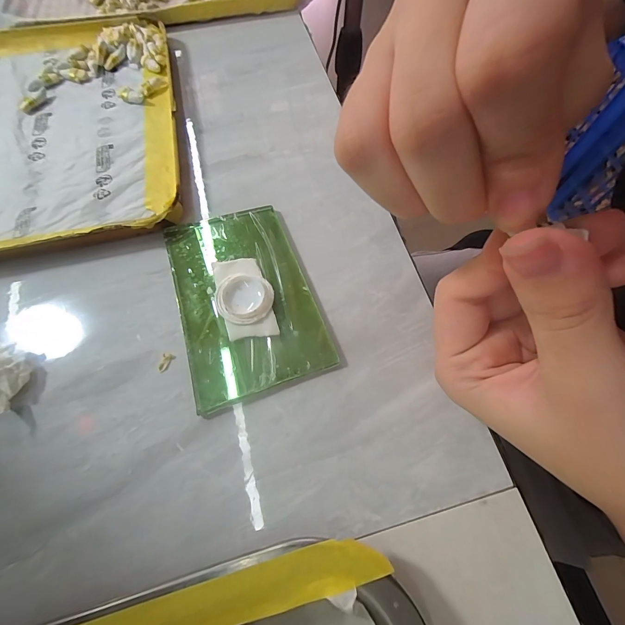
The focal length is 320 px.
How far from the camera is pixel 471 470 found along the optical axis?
140 millimetres

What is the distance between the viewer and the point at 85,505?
0.440ft

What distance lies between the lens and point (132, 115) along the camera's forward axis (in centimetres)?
22.2

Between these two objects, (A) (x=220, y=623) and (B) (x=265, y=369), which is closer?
(A) (x=220, y=623)

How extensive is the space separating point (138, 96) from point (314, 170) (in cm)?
13.5

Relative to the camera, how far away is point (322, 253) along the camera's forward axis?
0.19m

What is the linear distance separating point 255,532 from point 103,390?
0.09m

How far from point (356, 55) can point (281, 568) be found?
0.77m

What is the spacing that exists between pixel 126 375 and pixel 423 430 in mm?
142

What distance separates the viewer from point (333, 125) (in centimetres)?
22.0

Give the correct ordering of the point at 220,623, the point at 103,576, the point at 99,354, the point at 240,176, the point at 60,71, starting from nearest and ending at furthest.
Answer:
the point at 220,623 < the point at 103,576 < the point at 99,354 < the point at 240,176 < the point at 60,71

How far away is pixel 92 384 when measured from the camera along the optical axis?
15.4 cm

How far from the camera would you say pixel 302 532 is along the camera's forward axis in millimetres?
130

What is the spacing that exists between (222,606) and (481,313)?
0.13 meters

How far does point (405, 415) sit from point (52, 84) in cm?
32.4

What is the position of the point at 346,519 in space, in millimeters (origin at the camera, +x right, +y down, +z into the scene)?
(14, 85, 133)

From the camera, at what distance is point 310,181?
20.5cm

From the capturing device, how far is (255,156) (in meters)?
0.21

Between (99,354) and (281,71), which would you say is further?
(281,71)

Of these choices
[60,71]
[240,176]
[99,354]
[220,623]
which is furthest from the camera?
[60,71]

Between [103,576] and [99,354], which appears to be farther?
[99,354]

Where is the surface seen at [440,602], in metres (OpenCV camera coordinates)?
(0.049, 0.110, 0.123)

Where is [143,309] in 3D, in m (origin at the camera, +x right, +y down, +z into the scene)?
(-0.088, -0.002, 0.170)
